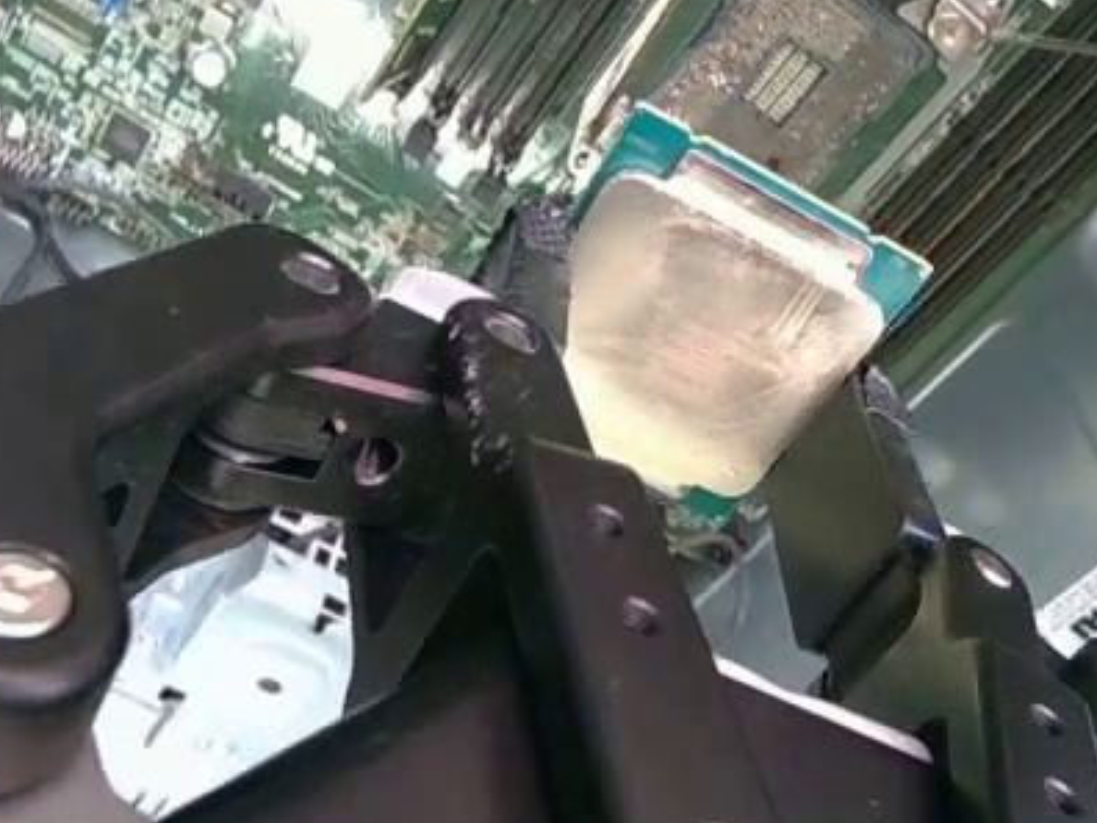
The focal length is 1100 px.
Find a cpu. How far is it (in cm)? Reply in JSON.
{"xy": [718, 347], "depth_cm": 14.7}
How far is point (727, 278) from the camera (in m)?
0.141
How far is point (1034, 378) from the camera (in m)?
0.287
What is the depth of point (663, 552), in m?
0.088
